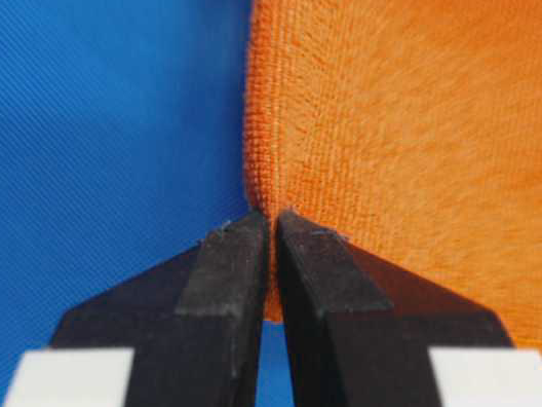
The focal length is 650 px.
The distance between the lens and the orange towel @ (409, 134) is 0.188 metres.
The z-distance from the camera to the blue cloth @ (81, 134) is 0.181 metres.
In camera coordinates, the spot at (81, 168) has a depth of 0.182 metres.
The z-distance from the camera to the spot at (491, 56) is 0.190 metres.
